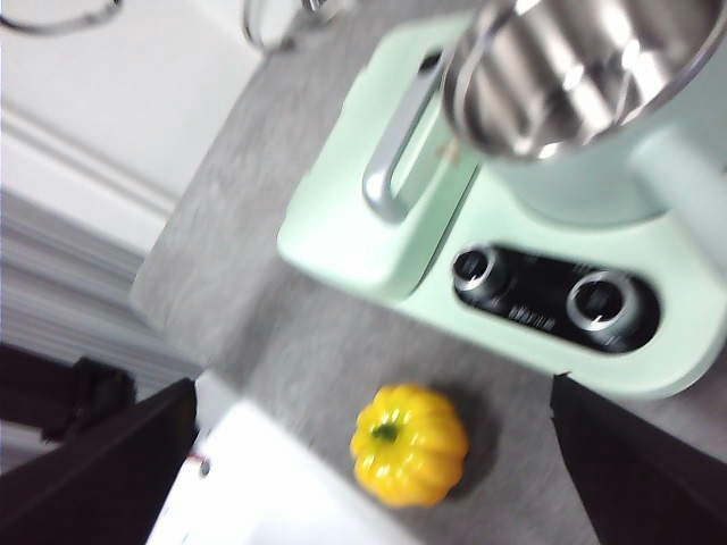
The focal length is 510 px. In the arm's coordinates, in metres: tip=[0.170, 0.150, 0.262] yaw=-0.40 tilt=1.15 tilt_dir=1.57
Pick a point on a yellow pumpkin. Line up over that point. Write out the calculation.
Yellow pumpkin: at (410, 445)
Spot straight below the gripper: (671, 534)
Error right in the picture ≈ -0.127 m
Error up in the picture ≈ 0.058 m
Picture right, in the arm's axes = (cos(yaw), sin(yaw)) = (cos(-0.40), sin(-0.40)) = (0.921, -0.389)
Picture up, in the arm's axes = (-sin(yaw), cos(yaw)) = (0.389, 0.921)
Move = error right * picture right + error up * picture up = -0.127 * (0.921, -0.389) + 0.058 * (0.389, 0.921) = (-0.094, 0.103) m
New position = tip + move = (0.170, 0.150) + (-0.094, 0.103) = (0.076, 0.253) m
Length of the move = sqrt((-0.094)^2 + 0.103^2) = 0.139 m
Lined up before the move (within 0.02 m)? 0.139 >= 0.02, so no
